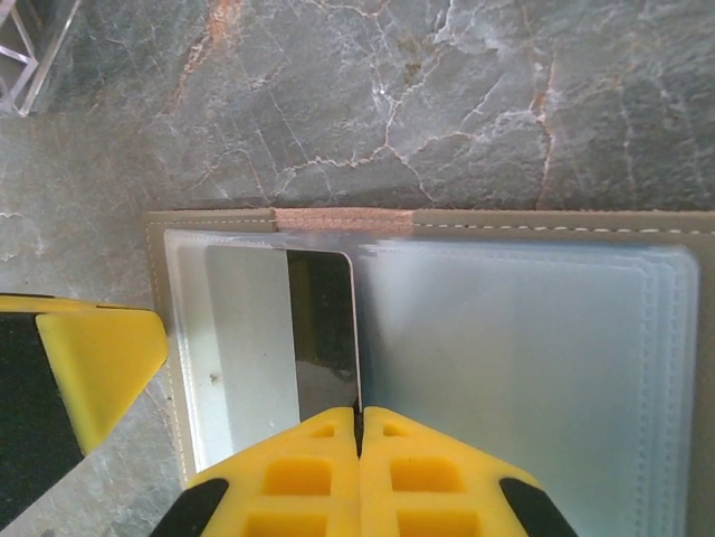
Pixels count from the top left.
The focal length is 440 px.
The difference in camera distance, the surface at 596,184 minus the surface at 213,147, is -4.9 centimeters.
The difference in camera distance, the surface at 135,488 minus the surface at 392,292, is 11.3 centimeters.
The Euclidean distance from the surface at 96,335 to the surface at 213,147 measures 5.9 centimeters.
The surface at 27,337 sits 9.6 centimeters from the camera.
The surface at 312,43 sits 10.1 centimeters from the camera.
